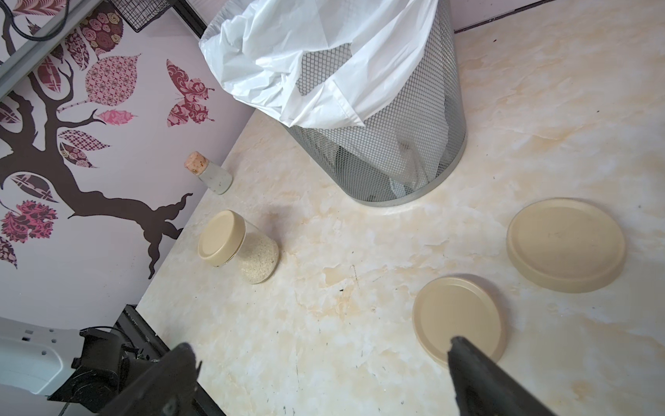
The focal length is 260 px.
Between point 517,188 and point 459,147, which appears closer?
point 517,188

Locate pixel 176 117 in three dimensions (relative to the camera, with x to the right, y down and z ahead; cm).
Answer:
(-46.2, -25.0, 75.0)

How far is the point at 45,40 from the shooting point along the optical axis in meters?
0.517

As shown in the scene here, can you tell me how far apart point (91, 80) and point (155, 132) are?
0.165 m

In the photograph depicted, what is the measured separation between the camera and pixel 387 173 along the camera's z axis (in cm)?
34.3

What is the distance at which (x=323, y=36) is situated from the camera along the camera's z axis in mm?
195

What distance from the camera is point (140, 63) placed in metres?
0.675

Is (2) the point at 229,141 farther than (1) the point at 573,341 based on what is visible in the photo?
Yes

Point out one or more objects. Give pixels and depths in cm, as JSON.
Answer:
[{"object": "rice", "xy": [259, 261], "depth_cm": 42.5}]

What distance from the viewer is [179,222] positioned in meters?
0.776

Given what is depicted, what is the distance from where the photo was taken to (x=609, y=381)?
0.690 ft

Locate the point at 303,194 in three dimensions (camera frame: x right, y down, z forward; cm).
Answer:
(-6.1, -2.7, 52.3)

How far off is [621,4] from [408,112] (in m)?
0.361

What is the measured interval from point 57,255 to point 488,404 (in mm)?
850

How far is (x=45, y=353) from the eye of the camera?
328 millimetres

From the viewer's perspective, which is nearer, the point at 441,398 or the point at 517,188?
the point at 441,398

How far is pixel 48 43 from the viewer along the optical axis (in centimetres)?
52.3

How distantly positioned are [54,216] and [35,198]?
48 mm
